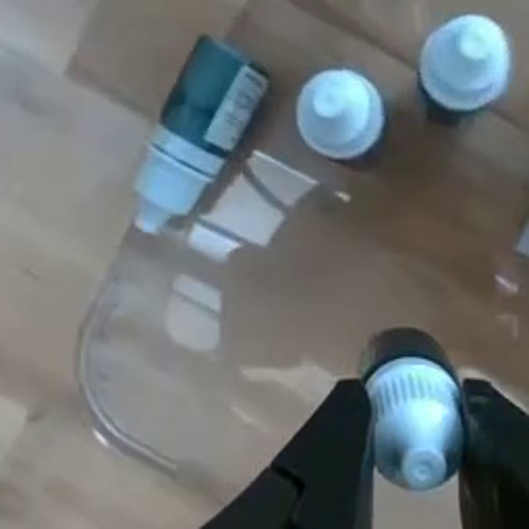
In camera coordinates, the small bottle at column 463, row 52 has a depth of 12.7 cm.
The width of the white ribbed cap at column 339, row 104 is 1.7 cm.
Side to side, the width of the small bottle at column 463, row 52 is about 1.9 cm.
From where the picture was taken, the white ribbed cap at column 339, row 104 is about 12.7 cm away.
